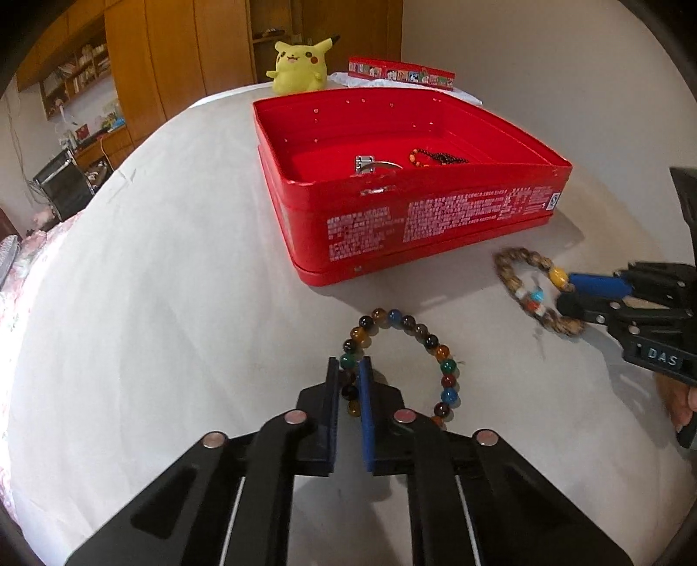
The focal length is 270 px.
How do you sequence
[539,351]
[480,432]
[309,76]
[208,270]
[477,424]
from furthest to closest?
[309,76] > [208,270] > [539,351] > [477,424] > [480,432]

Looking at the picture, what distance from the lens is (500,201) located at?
151 millimetres

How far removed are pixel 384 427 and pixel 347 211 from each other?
0.092 metres

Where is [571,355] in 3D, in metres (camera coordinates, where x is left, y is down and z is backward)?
(-0.142, 0.038, -0.122)

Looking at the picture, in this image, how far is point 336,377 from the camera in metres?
0.105

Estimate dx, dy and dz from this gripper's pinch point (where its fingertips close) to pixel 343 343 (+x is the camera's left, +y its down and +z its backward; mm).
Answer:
(2, -11, -2)

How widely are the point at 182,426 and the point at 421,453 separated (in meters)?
0.113

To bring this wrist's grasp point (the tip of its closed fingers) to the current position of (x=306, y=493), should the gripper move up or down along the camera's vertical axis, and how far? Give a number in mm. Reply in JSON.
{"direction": "down", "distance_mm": 49}

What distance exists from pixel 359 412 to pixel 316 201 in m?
0.094

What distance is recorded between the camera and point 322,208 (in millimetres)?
112

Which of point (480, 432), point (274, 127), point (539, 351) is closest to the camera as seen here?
point (480, 432)

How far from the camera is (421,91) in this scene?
26.9 centimetres

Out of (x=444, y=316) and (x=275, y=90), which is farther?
(x=275, y=90)

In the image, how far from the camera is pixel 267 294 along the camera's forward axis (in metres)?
0.151

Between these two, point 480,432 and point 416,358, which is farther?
point 416,358

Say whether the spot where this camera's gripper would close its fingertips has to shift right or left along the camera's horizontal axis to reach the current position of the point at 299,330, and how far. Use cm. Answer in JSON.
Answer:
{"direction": "left", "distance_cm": 2.5}

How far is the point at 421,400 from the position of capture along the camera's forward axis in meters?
0.115

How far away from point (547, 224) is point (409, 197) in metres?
0.183

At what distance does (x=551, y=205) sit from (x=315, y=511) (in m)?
0.279

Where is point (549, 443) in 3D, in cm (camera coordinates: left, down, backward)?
(-10.5, 7.7, -9.4)

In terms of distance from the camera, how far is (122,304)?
14.6cm

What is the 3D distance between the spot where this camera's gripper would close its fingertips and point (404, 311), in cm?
4.3

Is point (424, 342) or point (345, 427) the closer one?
point (345, 427)

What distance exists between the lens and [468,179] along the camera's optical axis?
0.415 feet

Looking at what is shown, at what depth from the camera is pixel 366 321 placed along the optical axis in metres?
0.136

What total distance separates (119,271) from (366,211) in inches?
8.28

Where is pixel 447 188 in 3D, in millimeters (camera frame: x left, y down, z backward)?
(-52, -57, -127)
